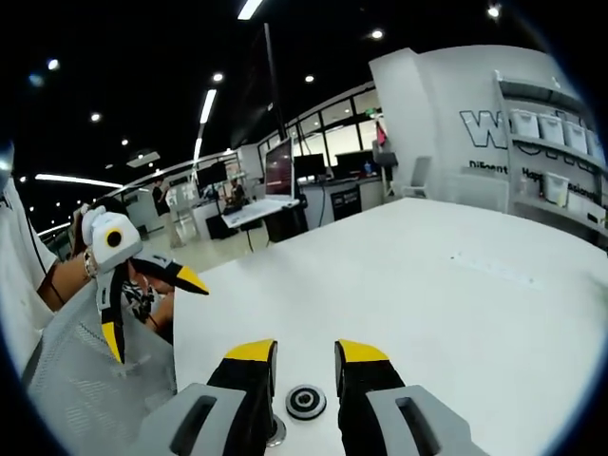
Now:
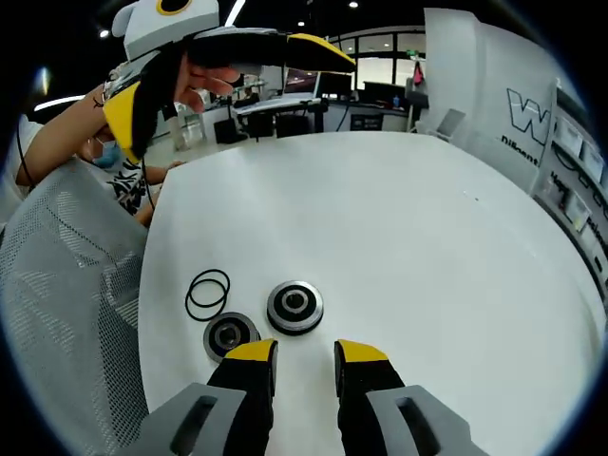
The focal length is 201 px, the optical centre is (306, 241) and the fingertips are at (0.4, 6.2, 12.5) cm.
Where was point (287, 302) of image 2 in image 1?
[299, 400]
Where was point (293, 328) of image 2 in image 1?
[305, 415]
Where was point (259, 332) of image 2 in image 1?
[282, 422]
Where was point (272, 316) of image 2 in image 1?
[290, 410]
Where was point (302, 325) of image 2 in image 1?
[312, 413]
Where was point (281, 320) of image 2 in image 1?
[296, 412]
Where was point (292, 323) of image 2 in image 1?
[304, 413]
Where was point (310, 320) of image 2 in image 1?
[316, 409]
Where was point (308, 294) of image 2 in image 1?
[313, 394]
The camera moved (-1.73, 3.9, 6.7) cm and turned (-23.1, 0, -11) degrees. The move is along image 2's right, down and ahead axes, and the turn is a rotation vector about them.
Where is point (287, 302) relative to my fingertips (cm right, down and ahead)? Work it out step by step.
Same point in image 1: (299, 400)
Lens distortion: too large to triangulate
Depth by eye ≈ 14.4 cm
Right of the camera = (x - centre x) * depth / focal length = (287 - 306) * 14.4 / 201 = -1.4 cm
Down from the camera = (y - centre y) * depth / focal length = (302 - 241) * 14.4 / 201 = 4.4 cm
From the fingertips = (right, down, depth) - fingertips = (-1.4, 4.4, 14.4) - (0.4, 6.2, 12.5) = (-1.8, -1.8, 1.9) cm
Would the fingertips close on that exact spot? no
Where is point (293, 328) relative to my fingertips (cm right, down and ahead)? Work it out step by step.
Same point in image 1: (305, 415)
Lens distortion: too large to triangulate
Depth by eye ≈ 13.2 cm
Right of the camera ≈ -1.0 cm
Down from the camera ≈ 6.1 cm
From the fingertips = (right, down, depth) - fingertips = (-1.0, 6.1, 13.2) - (0.4, 6.2, 12.5) = (-1.4, -0.1, 0.7) cm
Would the fingertips close on that exact spot? maybe
